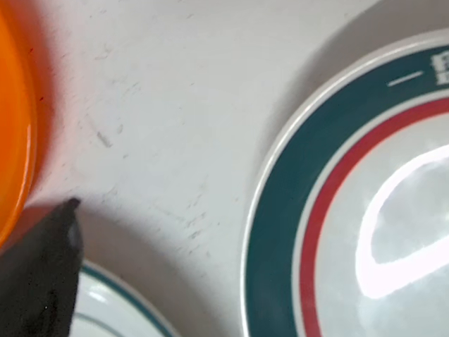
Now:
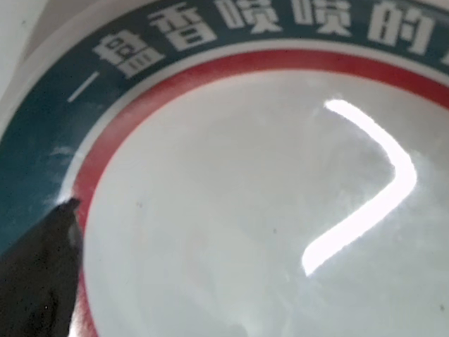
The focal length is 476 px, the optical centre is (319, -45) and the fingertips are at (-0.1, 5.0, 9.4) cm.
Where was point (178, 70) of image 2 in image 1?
out of view
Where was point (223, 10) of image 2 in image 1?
out of view
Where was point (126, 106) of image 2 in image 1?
[424, 102]
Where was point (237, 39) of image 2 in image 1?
out of view
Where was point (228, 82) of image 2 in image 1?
out of view
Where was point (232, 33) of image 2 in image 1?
out of view
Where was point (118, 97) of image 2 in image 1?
[421, 94]
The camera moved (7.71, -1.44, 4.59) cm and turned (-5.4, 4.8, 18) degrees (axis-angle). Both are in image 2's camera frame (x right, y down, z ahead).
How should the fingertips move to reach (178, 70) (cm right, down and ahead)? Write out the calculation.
In image 1: out of view, so can't triangulate
Estimated depth ≈ 10.9 cm
Right of the camera = (x - centre x) * depth / focal length = (178 - 319) * 10.9 / 476 = -3.2 cm
Down from the camera = (y - centre y) * depth / focal length = (70 - (-45)) * 10.9 / 476 = 2.6 cm
Offset = (right, down, depth) - fingertips = (-3.2, 2.6, 10.9) - (-0.1, 5.0, 9.4) = (-3.1, -2.4, 1.5) cm
Would the fingertips close on that exact spot? no
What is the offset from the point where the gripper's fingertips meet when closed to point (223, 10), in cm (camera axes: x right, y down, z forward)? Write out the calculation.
In image 1: out of view, so can't triangulate
Estimated depth ≈ 9.8 cm
Right of the camera = (x - centre x) * depth / focal length = (223 - 319) * 9.8 / 476 = -2.0 cm
Down from the camera = (y - centre y) * depth / focal length = (10 - (-45)) * 9.8 / 476 = 1.1 cm
Offset = (right, down, depth) - fingertips = (-2.0, 1.1, 9.8) - (-0.1, 5.0, 9.4) = (-1.9, -3.9, 0.4) cm
Would the fingertips close on that exact spot? no
